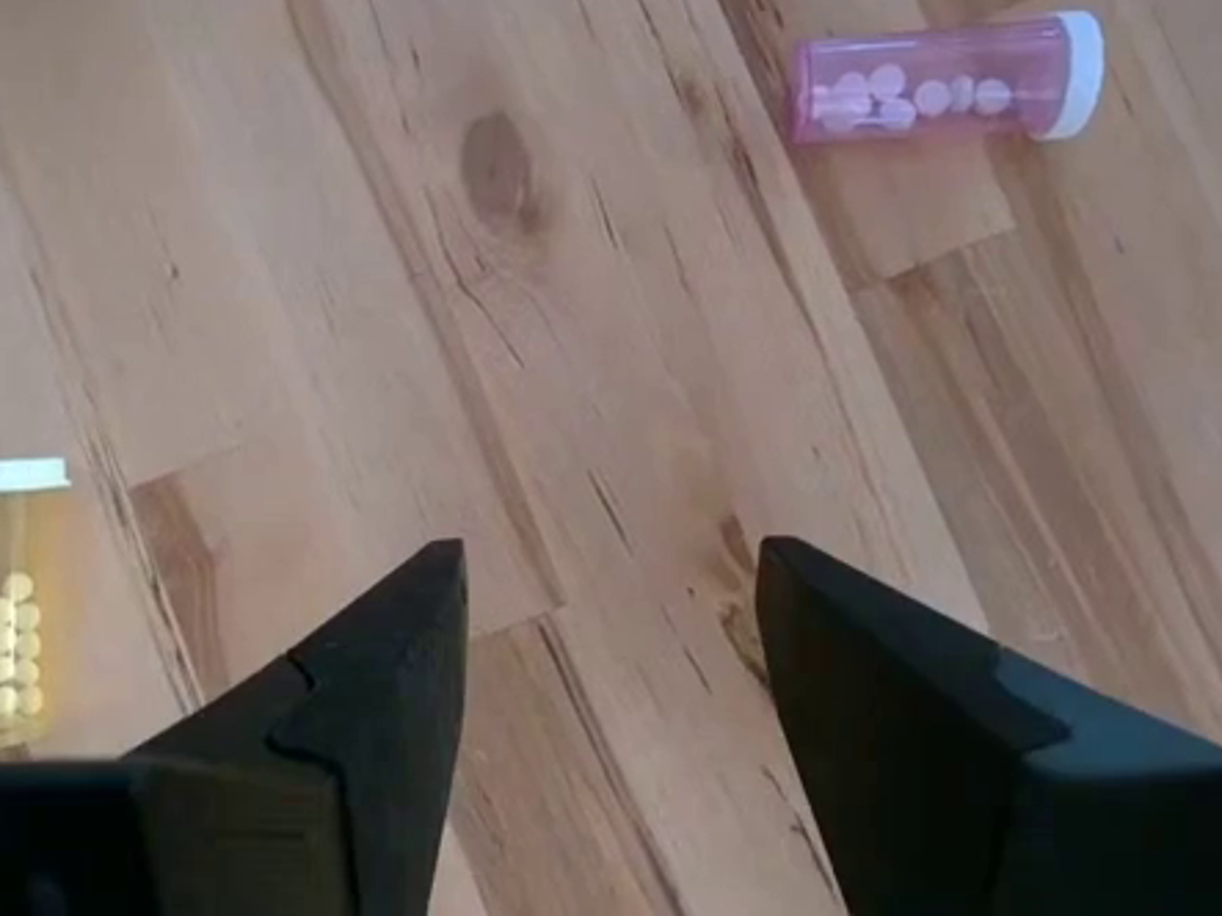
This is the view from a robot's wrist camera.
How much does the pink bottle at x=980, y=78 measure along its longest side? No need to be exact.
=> Approx. 63 millimeters
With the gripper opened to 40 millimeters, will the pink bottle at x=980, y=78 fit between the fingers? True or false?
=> True
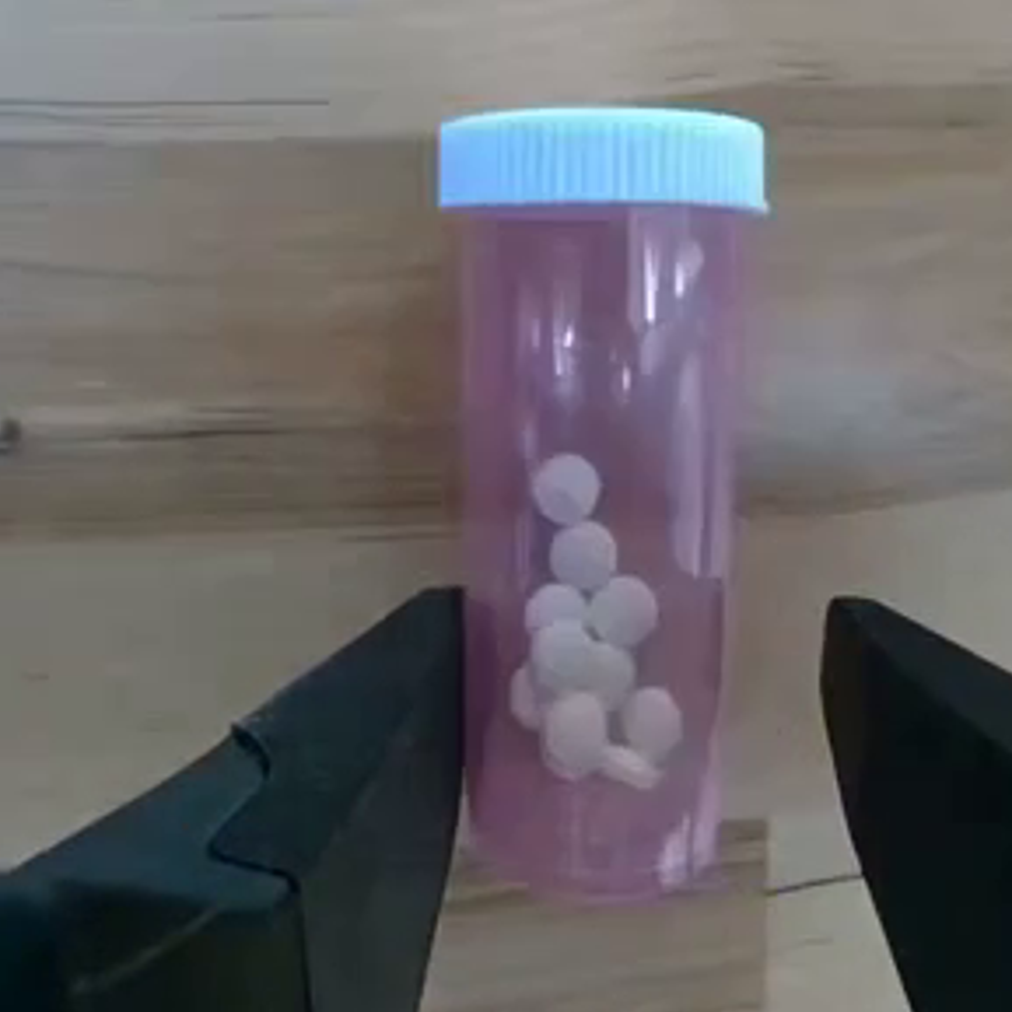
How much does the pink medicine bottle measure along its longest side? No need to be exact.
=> Approx. 68 millimeters
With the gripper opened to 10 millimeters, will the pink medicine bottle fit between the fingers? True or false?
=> False
